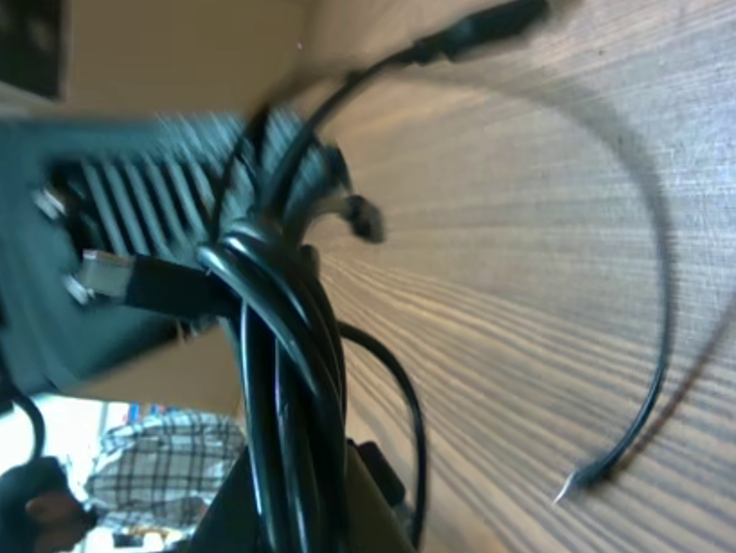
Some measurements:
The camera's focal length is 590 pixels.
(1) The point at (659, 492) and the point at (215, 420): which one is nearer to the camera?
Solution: point at (659, 492)
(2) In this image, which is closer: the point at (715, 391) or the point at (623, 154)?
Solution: point at (715, 391)
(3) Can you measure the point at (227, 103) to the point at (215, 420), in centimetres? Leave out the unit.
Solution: 68.9
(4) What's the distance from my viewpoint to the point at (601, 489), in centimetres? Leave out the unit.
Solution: 25.2
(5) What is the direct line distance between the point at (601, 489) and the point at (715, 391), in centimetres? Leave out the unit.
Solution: 6.5
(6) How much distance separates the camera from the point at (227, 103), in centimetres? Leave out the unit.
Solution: 87.9
